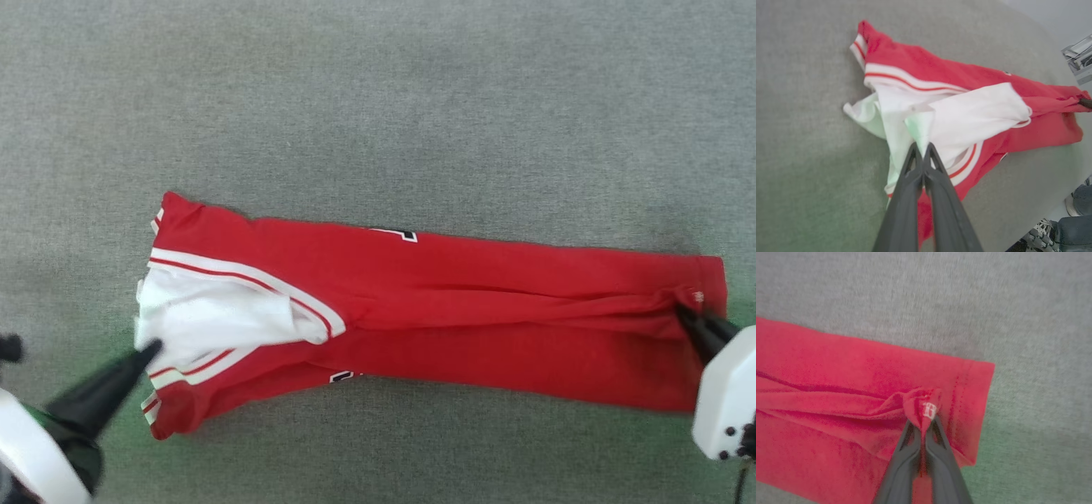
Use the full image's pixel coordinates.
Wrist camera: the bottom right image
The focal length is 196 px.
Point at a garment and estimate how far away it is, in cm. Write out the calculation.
Location: (783, 361)
Edges: (796, 494), (829, 334)
Span in the image = √((829 - 796)² + (494 - 334)²) = 163 px
True span ≈ 11.5 cm
Depth = focal length · true span / span in the image = 196 · 11.5 / 163 = 13.8 cm
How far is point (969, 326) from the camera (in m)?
0.138
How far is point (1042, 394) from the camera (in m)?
0.128
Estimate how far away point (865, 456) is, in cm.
13.0
